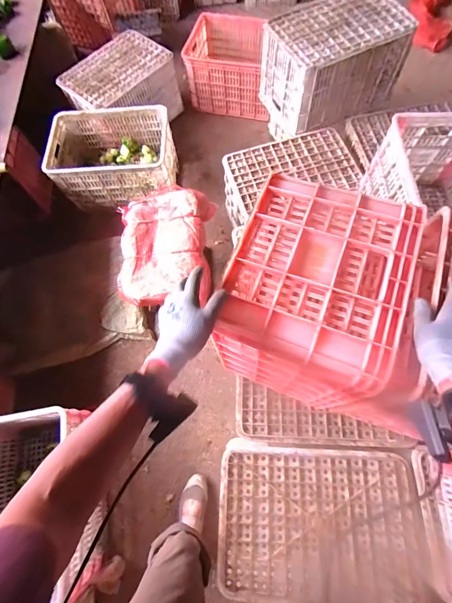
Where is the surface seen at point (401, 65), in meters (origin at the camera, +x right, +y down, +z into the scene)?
(0.731, -0.985, 1.282)

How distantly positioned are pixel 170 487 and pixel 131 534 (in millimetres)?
190

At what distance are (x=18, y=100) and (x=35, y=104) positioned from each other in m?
0.101

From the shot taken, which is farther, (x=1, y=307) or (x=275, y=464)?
(x=1, y=307)

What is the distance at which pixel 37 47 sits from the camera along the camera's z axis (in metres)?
1.420

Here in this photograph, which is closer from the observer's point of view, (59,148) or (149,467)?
(149,467)

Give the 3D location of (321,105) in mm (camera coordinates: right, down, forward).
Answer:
(394, -810, 1271)

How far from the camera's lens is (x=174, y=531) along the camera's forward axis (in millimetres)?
755

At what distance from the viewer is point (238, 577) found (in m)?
0.780

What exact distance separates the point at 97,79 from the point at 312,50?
0.978 m

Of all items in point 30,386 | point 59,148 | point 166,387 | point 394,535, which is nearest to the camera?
point 166,387

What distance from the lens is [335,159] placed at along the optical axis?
4.021 ft

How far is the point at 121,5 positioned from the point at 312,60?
1.351 m

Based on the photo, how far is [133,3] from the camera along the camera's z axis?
6.077ft

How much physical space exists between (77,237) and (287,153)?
3.650 feet

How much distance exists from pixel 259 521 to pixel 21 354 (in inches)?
42.67

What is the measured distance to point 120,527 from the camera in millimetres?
1067

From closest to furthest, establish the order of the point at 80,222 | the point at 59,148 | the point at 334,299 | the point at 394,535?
the point at 334,299 < the point at 394,535 < the point at 59,148 < the point at 80,222

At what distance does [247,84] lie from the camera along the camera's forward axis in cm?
155.9

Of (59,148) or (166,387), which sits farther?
(59,148)

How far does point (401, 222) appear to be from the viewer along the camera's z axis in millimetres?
526

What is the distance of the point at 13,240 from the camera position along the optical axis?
49.29 inches

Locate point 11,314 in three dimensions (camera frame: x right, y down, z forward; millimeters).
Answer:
(-885, 53, 1270)
